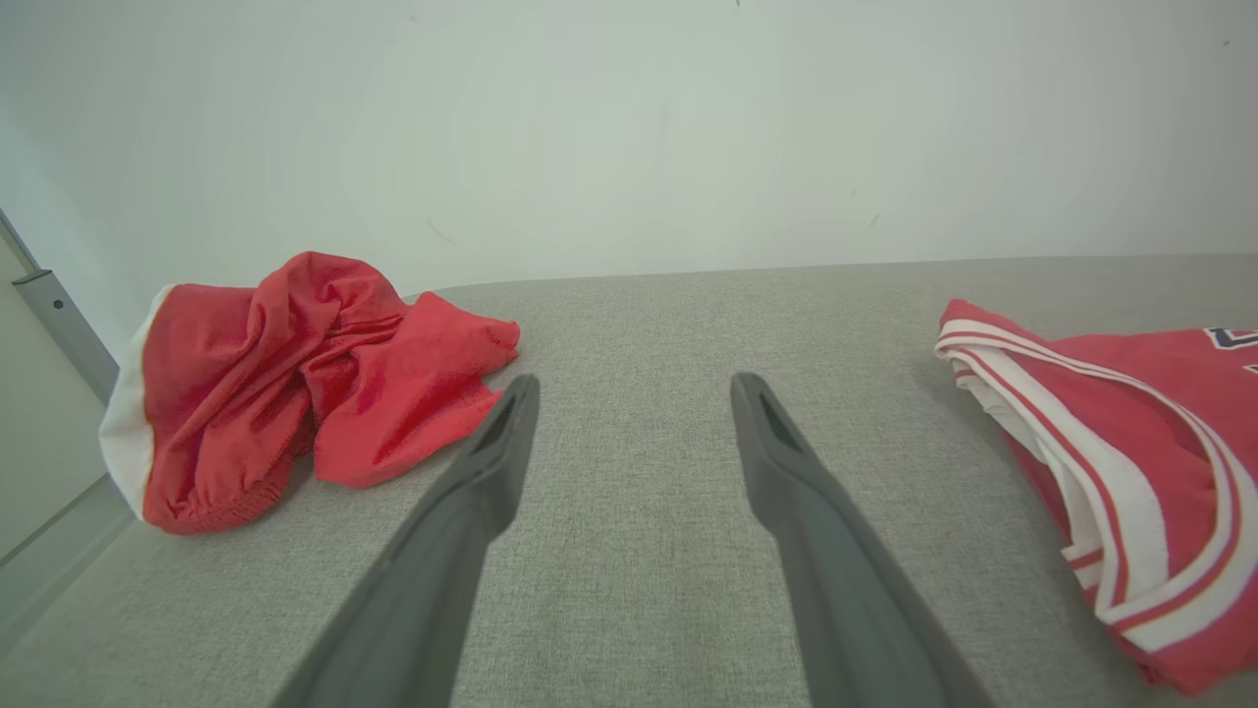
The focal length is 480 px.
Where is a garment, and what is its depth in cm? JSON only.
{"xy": [290, 367], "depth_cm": 26.4}
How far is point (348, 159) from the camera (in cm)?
61.0
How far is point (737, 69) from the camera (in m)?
0.541
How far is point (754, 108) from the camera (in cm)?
55.9
